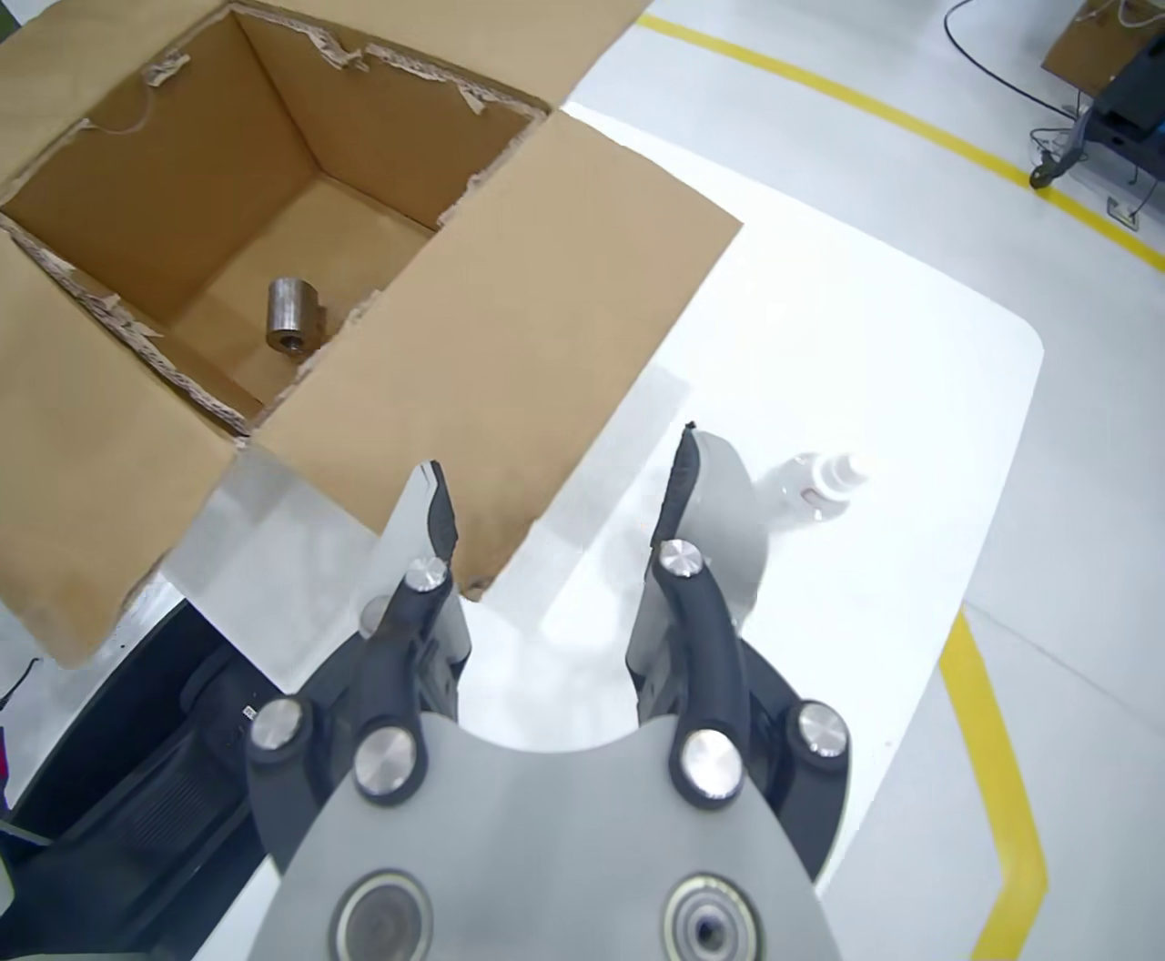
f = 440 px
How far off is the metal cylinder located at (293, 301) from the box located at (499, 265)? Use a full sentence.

Measured point to point, the box located at (499, 265) and the metal cylinder located at (293, 301) are 23.6 centimeters apart.

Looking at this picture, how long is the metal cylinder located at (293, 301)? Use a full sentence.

At its longest, the metal cylinder located at (293, 301) measures roughly 6.4 centimeters.

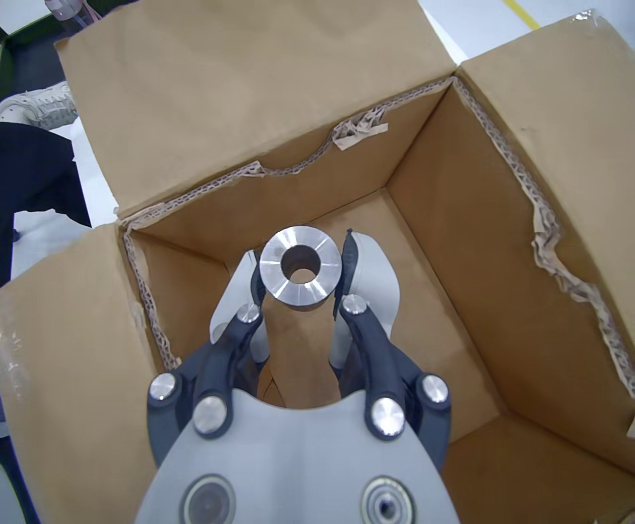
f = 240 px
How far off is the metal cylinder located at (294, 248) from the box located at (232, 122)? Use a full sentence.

Measured point to point, the box located at (232, 122) and the metal cylinder located at (294, 248) are 8.4 centimeters apart.

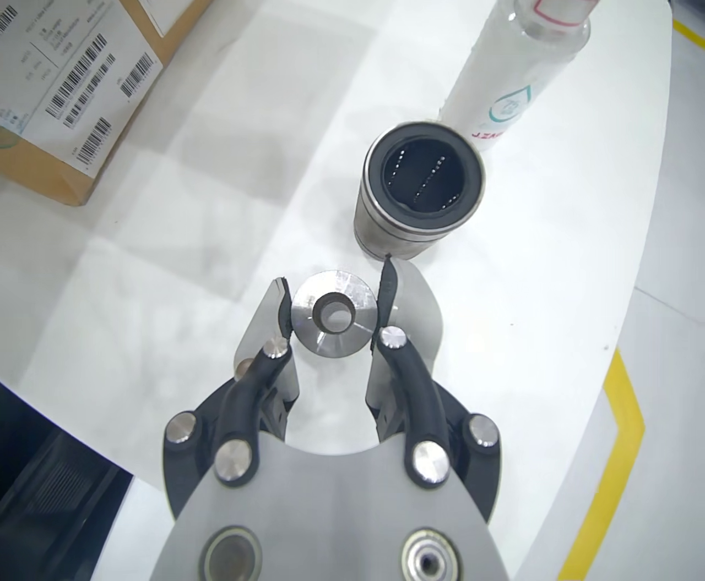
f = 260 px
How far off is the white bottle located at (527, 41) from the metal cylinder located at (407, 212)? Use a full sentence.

Measured point to point, the metal cylinder located at (407, 212) and the white bottle located at (527, 41) are 7.8 centimeters apart.

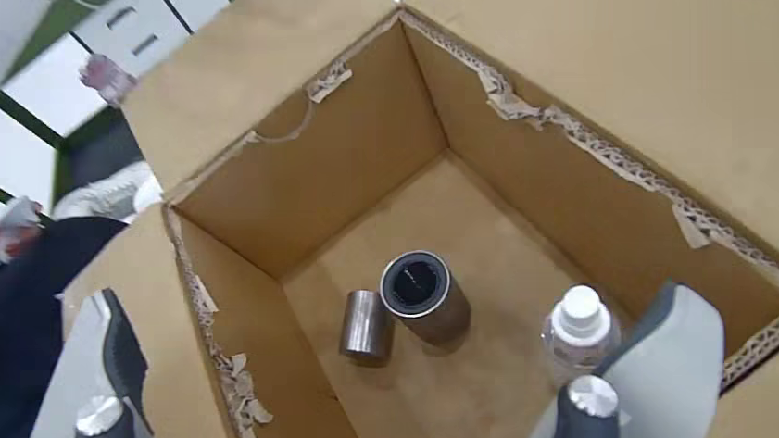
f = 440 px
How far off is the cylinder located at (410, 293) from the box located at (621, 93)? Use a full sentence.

Measured point to point, the box located at (621, 93) and the cylinder located at (410, 293) are 18.4 centimeters apart.

